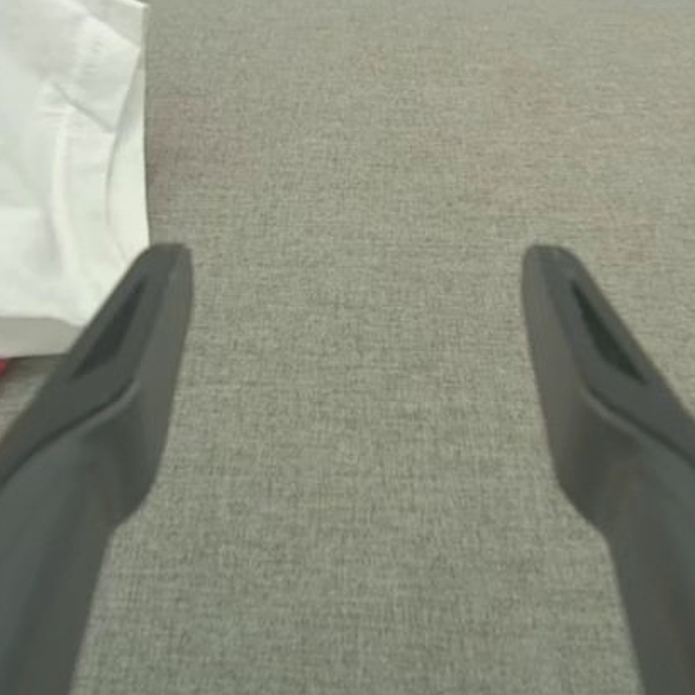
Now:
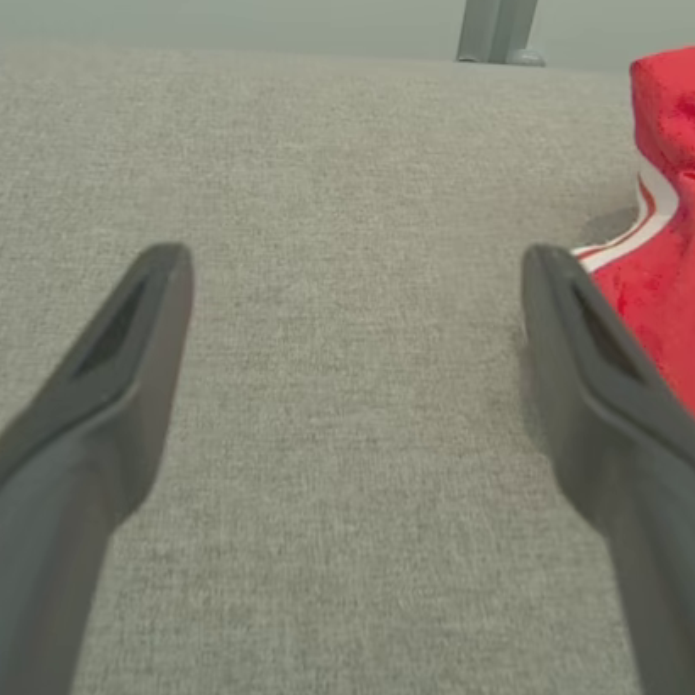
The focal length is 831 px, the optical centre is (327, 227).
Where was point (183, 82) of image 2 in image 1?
[364, 7]
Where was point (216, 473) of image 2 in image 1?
[453, 338]
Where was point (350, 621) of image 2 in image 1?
hidden
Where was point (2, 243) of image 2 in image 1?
[225, 144]
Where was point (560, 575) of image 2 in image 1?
out of view
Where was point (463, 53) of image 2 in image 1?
out of view
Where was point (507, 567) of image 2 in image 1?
out of view
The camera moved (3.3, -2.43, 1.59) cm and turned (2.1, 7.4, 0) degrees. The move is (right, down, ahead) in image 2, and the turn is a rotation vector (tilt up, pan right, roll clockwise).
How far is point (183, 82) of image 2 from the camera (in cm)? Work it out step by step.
Match in image 1: (364, 7)
Lens distortion: small
Corrected for the turn = (364, 7) rotated by (-2.1, -7.4, 0) degrees = (257, 39)
Disparity in x = 257 − 183 = 74 px
Pixels from centre = 257 − 327 = -70 px
Depth = (focal length × move right − pixels from centre × move ahead) / disparity = (831 × 3.3 − (-70) × 1.59) / 74 = (2742.3 − (-111.3)) / 74 = 2853.6 / 74 = 38.6 cm
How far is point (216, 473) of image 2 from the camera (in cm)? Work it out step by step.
Match in image 1: (453, 338)
Lens distortion: small
Corrected for the turn = (453, 338) rotated by (-2.1, -7.4, 0) degrees = (345, 368)
Disparity in x = 345 − 216 = 129 px
Pixels from centre = 345 − 327 = 18 px
Depth = (focal length × move right − pixels from centre × move ahead) / disparity = (831 × 3.3 − 18 × 1.59) / 129 = (2742.3 − 28.62) / 129 = 2713.68 / 129 = 21.0 cm
